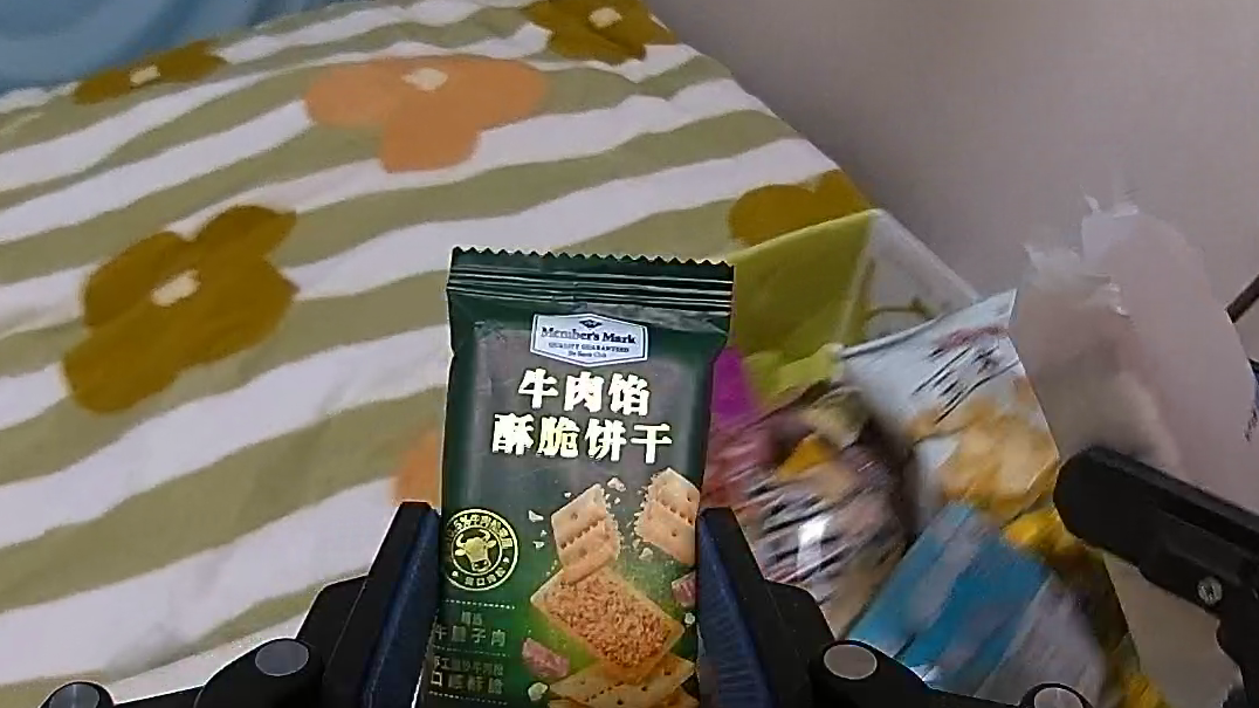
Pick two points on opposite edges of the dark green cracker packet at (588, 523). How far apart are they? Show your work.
Actual size ~ 4.2 cm
Opposite edges: (441, 514), (698, 530)
Apparent size = sqrt((698 - 441)**2 + (530 - 514)**2) = 257 px
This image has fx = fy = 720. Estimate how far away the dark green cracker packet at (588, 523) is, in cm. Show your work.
Depth = focal length * actual size / apparent size = 720 * 4.2 / 257 = 11.8 cm
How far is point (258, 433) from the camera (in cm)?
63.1
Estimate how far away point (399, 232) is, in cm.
80.5
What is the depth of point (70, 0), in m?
0.979
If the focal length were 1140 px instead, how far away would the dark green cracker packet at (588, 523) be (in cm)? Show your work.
Depth = focal length * actual size / apparent size = 1140 * 4.2 / 257 = 18.6 cm
